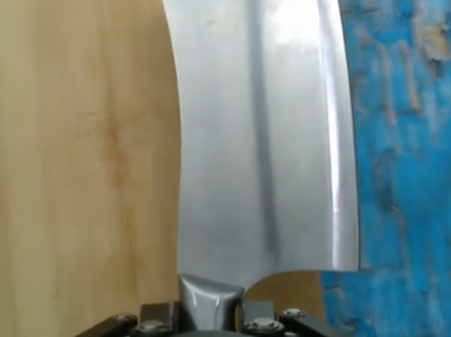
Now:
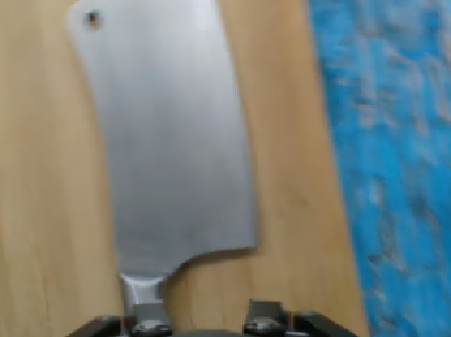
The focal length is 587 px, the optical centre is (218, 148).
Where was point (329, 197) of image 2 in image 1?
hidden
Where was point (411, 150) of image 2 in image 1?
[384, 141]
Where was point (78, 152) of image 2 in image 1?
[26, 111]
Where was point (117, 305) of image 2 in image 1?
[53, 282]
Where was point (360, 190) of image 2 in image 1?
hidden
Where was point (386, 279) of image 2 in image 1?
[347, 276]
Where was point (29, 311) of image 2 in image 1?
out of view
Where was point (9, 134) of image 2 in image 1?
out of view
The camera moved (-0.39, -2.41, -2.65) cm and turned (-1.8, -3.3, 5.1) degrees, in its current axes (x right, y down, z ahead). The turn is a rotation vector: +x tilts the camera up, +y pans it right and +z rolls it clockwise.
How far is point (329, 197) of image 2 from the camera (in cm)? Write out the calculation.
Same point in image 1: hidden, so can't triangulate
Depth: about 33.4 cm
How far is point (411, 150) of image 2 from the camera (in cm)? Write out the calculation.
Same point in image 1: (384, 141)
Lens distortion: small
Without the rotation = (384, 141) rotated by (1.8, 3.3, -5.1) degrees = (419, 106)
Parallax in y = 106 - 150 = -44 px
Pixels from centre = 106 - 148 = -42 px
Depth = (focal length * move down - pixels from centre * move ahead) / parallax = (587 * (-2.41) - (-42) * (-2.65)) / (-44) = (-1414.67 - 111.3) / (-44) = -1525.97 / (-44) = 34.7 cm
